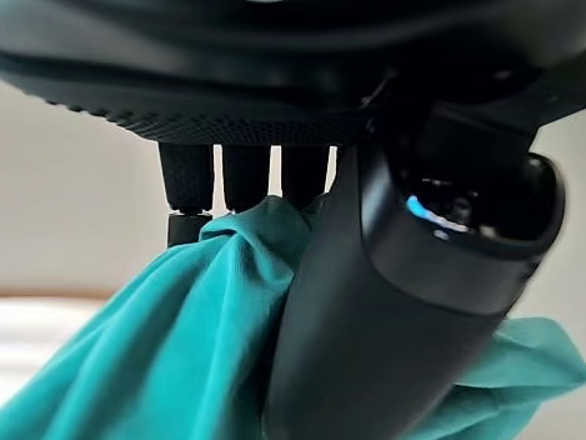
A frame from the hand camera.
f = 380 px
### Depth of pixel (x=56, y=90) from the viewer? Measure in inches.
about 2.3 inches

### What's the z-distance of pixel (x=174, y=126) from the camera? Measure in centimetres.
about 7.4 centimetres

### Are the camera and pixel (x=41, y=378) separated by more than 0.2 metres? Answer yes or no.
no

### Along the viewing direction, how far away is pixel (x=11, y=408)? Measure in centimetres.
about 10.2 centimetres

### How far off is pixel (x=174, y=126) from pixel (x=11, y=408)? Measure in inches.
about 3.6 inches

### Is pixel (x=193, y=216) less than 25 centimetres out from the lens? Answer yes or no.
yes

